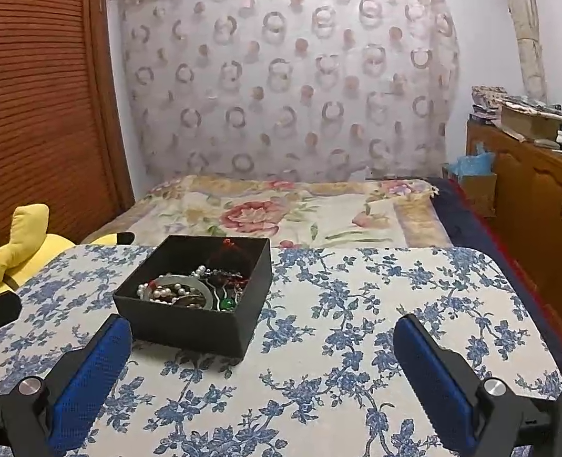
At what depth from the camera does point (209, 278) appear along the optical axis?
1.202 ft

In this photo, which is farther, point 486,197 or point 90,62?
point 486,197

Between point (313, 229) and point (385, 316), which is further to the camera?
point (313, 229)

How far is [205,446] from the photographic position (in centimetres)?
19.5

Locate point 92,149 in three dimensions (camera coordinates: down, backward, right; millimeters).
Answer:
(-338, -1184, -799)

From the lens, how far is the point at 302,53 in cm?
187.3

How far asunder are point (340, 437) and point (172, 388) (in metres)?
0.15

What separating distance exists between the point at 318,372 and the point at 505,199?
1773 mm

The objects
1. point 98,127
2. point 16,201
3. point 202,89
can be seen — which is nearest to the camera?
point 16,201

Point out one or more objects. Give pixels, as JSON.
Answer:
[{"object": "bangle", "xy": [185, 283]}]

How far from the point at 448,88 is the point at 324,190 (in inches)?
49.94

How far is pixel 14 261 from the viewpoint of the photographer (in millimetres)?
550

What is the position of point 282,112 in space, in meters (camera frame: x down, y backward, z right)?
(-0.767, -2.053, 0.016)

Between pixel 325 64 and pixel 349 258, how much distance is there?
1843mm

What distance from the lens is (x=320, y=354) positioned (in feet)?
0.91

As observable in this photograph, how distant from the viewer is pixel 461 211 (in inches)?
44.62

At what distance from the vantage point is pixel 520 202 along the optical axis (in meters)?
1.34

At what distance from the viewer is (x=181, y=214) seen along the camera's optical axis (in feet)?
4.11
